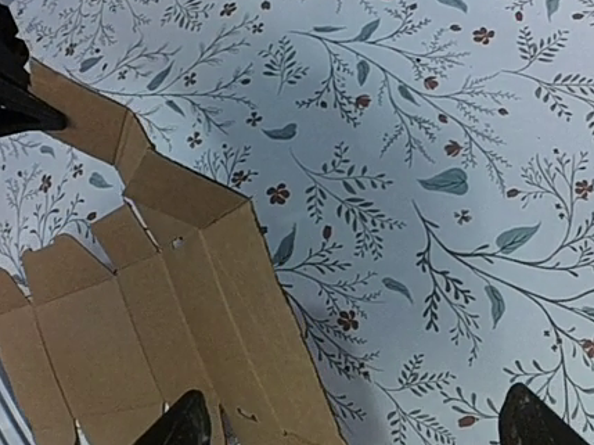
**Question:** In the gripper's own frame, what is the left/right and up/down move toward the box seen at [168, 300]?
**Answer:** Left by 13.1 centimetres, down by 13.2 centimetres.

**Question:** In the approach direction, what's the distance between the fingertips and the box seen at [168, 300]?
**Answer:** Around 18.9 centimetres.

